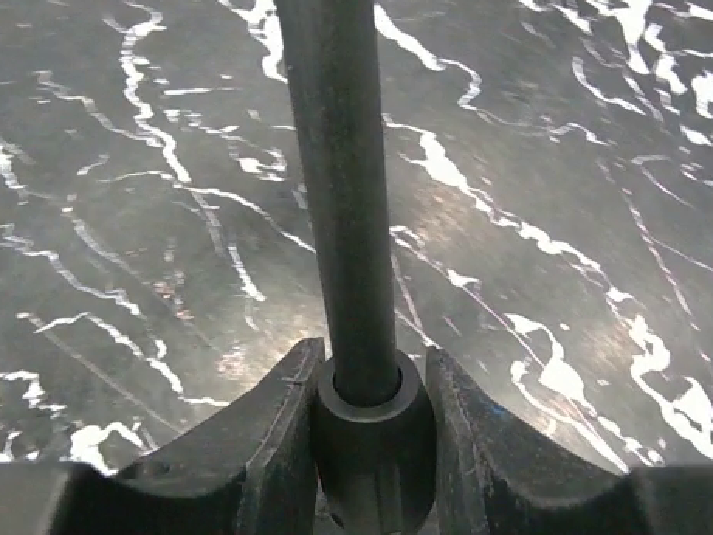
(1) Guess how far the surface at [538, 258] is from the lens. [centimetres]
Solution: 27.0 centimeters
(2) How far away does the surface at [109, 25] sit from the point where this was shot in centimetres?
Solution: 28.3 centimeters
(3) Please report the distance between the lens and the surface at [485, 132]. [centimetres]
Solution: 28.0 centimeters
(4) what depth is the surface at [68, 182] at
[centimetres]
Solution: 26.9 centimeters
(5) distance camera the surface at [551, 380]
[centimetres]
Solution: 26.0 centimeters
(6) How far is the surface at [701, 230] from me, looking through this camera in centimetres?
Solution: 27.5 centimeters
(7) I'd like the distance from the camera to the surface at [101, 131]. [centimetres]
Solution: 27.4 centimeters
